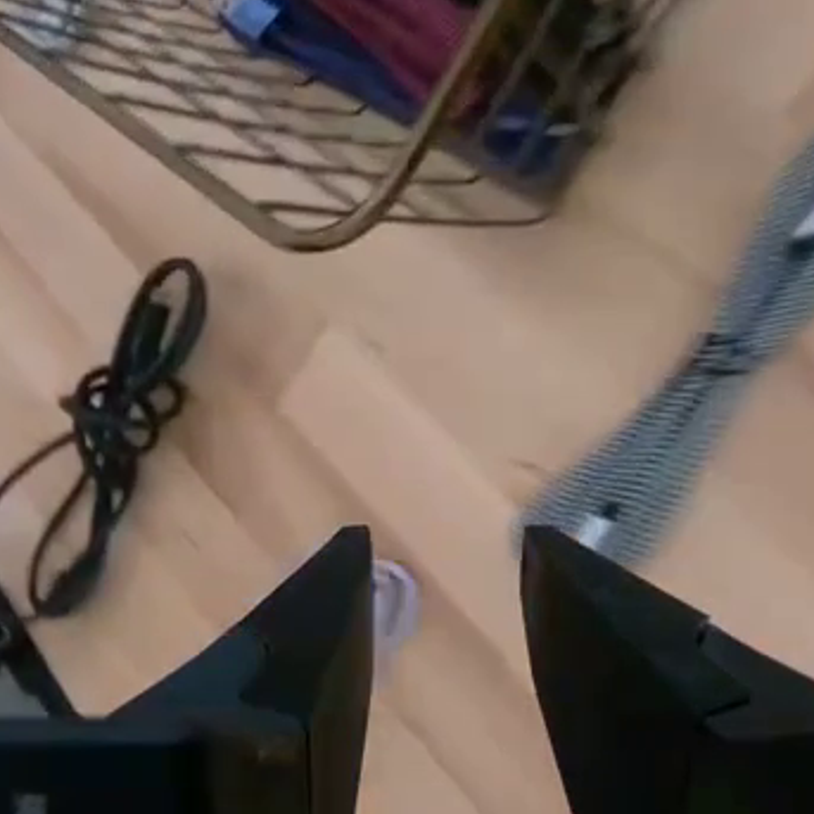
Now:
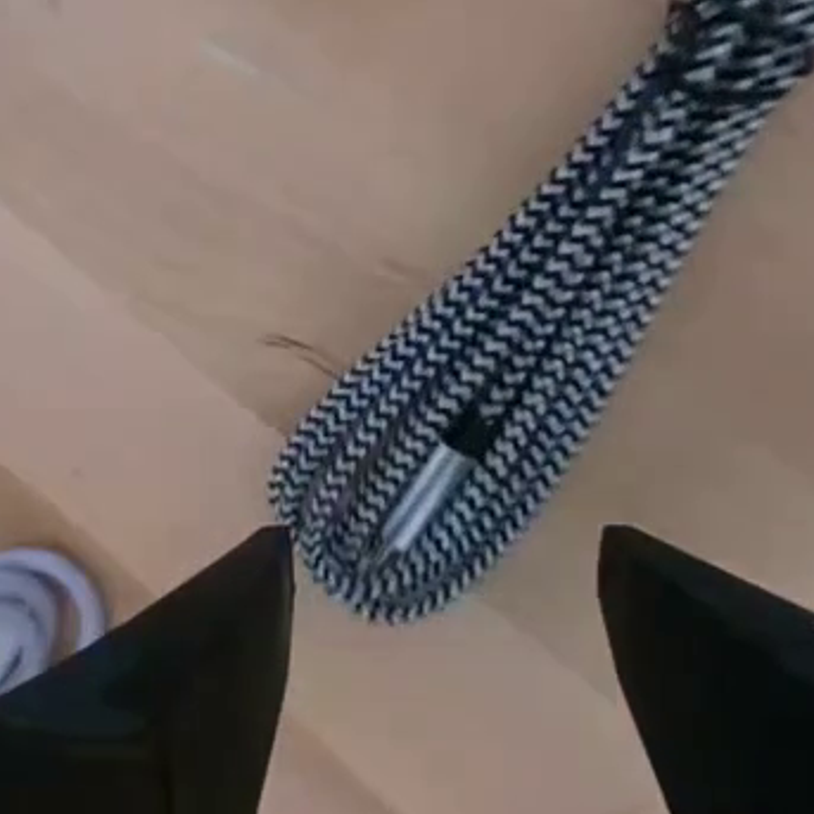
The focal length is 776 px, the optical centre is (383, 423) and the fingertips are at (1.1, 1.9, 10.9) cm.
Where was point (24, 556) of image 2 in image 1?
[386, 563]
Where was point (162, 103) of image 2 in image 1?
[483, 354]
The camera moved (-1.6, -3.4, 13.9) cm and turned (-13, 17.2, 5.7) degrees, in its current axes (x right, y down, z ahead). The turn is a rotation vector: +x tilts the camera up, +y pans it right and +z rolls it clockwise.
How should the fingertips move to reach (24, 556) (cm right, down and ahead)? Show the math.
Same point in image 1: (386, 563)
Lens distortion: small
With the camera's turn undone = (386, 563) rotated by (13, -17.2, -5.7) degrees = (153, 397)
Disparity in y = 397 - 556 = -159 px
Pixels from centre = 397 - 423 = -26 px
Depth = (focal length × move down - pixels from centre × move ahead) / disparity = (776 × (-3.4) - (-26) × 13.9) / (-159) = (-2638.4 - (-361.4)) / (-159) = -2277 / (-159) = 14.3 cm
Right of the camera = (x - centre x) × depth / focal length = (24 - 383) × 14.3 / 776 = -6.6 cm
Down from the camera = (y - centre y) × depth / focal length = (556 - 423) × 14.3 / 776 = 2.5 cm
Offset = (right, down, depth) - fingertips = (-6.6, 2.5, 14.3) - (1.1, 1.9, 10.9) = (-7.7, 0.6, 3.4) cm
Would closing now pinch that exact spot? no
